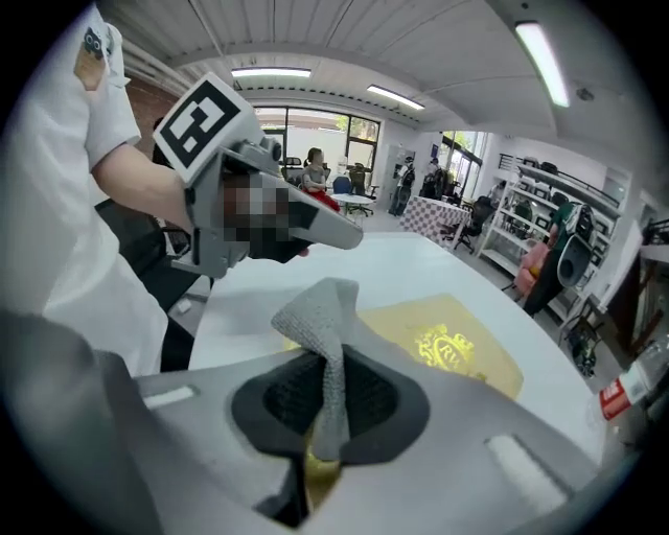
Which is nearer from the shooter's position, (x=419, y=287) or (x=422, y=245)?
(x=419, y=287)

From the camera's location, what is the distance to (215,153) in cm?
6.1

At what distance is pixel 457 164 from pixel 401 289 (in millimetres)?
6385

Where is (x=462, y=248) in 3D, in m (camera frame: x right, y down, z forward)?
(2.704, -0.377, 2.802)

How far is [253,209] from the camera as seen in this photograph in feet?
0.30

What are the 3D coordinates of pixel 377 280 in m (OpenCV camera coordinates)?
(0.084, 0.029, 0.303)

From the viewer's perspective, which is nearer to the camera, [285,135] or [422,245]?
[422,245]

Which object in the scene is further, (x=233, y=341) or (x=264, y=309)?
(x=264, y=309)

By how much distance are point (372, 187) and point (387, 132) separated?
1.88 meters

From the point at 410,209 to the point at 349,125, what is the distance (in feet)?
10.72

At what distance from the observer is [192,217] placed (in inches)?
3.01

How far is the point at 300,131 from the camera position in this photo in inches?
129.54

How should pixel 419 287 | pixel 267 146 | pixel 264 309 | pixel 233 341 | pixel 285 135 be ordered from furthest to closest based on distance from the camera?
pixel 285 135
pixel 419 287
pixel 264 309
pixel 233 341
pixel 267 146

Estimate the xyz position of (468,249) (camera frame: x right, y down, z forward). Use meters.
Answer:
(2.897, -0.362, 2.804)

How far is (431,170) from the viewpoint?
159.86 inches

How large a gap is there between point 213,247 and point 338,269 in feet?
0.80

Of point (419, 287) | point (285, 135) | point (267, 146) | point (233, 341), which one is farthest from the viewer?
point (285, 135)

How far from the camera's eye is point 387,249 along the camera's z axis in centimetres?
42.1

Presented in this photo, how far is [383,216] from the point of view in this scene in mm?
3916

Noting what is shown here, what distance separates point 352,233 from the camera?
13.2cm

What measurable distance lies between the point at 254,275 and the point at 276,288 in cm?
6.1

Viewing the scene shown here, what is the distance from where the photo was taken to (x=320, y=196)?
6.654 ft

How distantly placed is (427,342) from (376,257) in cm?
24.7
